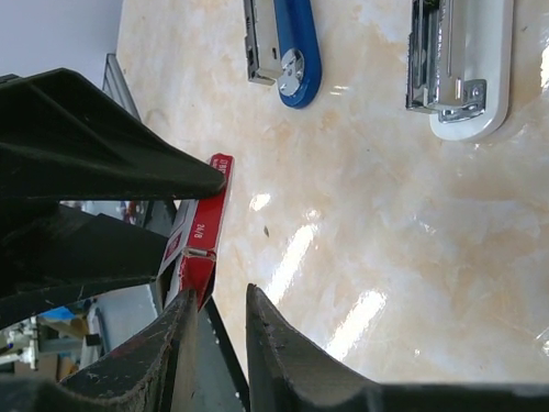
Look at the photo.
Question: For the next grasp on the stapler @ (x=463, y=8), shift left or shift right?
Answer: Right

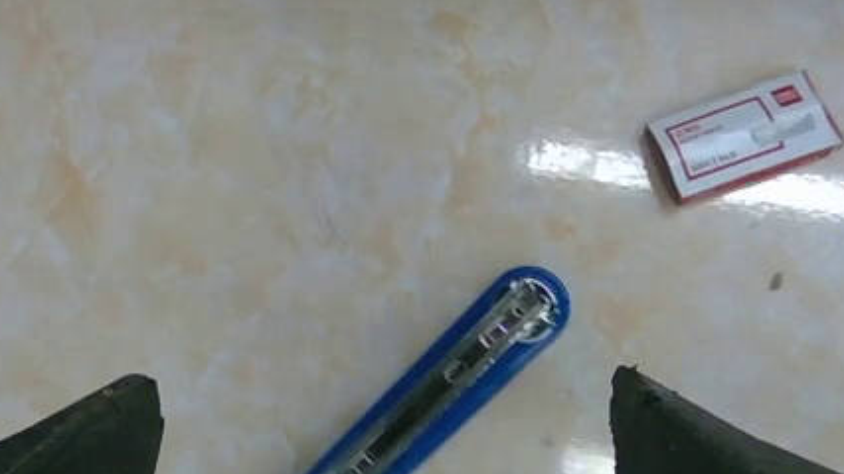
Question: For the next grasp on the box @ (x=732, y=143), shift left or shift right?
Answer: Right

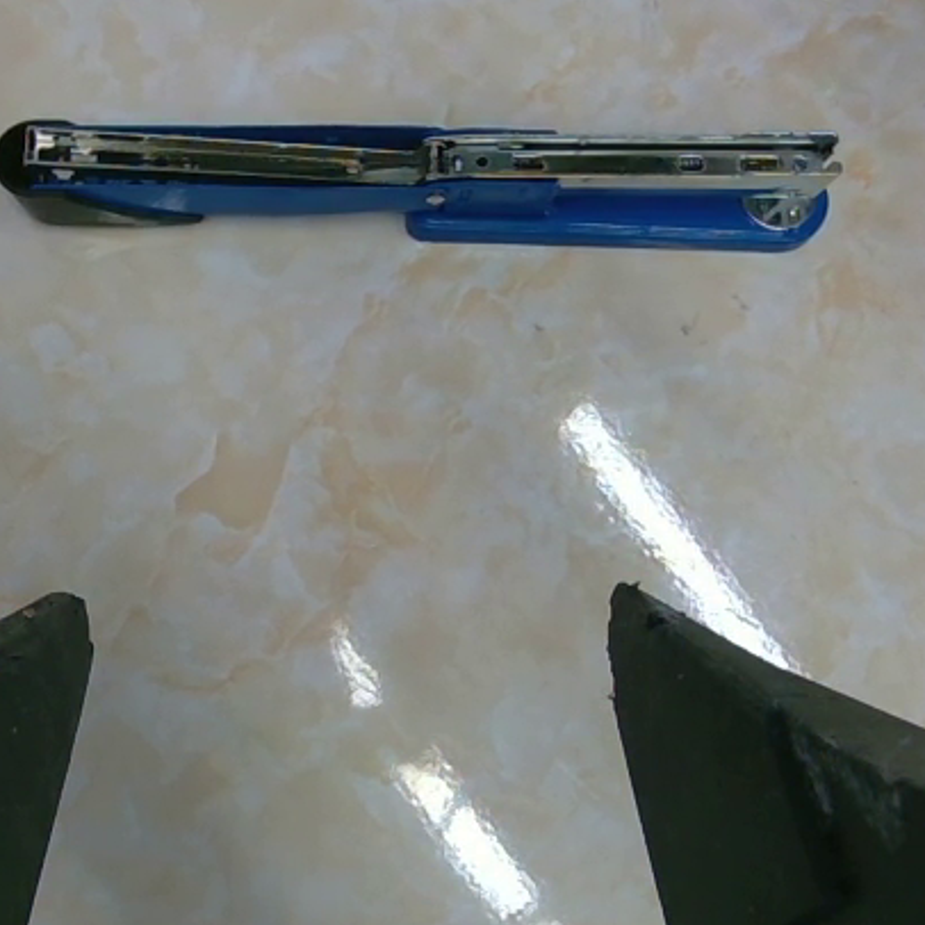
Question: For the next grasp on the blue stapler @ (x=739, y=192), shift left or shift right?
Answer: Right

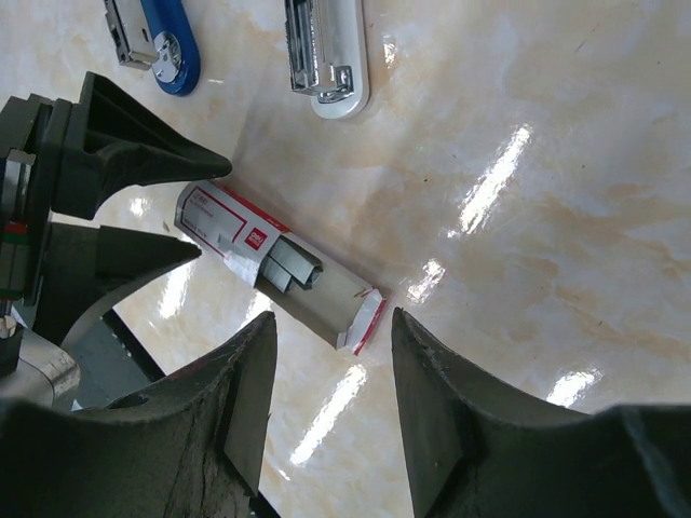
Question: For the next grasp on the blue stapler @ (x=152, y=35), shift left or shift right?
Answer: Left

